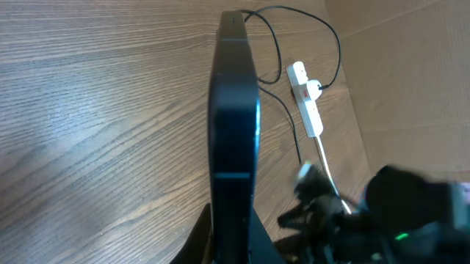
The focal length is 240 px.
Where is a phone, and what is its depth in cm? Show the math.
Location: (235, 125)
Edge pixels: (208, 137), (259, 137)
Apparent span = 259 − 208 = 51 px
Physical span ≈ 1.1 cm
Depth = focal length × physical span / apparent span = 240 × 1.1 / 51 = 5.2 cm
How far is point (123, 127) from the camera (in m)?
0.324
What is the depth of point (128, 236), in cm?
30.9
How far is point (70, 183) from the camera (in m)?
0.273
